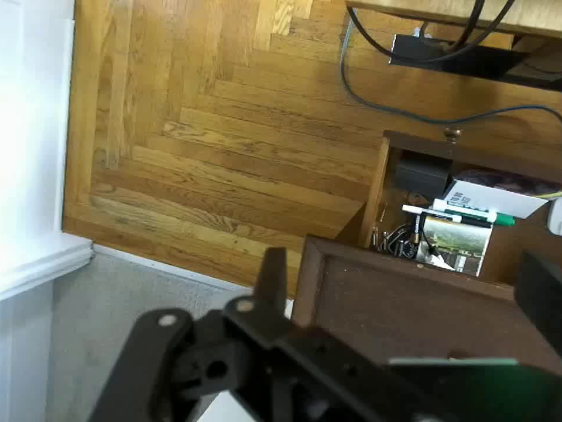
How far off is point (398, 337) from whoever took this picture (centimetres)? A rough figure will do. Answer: 61
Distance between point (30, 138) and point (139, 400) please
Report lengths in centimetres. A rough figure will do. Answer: 159
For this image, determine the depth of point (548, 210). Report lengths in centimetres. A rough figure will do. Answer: 60
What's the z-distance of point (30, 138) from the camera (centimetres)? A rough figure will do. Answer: 145
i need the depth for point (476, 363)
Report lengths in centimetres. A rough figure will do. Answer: 9
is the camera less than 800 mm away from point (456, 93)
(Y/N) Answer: N.
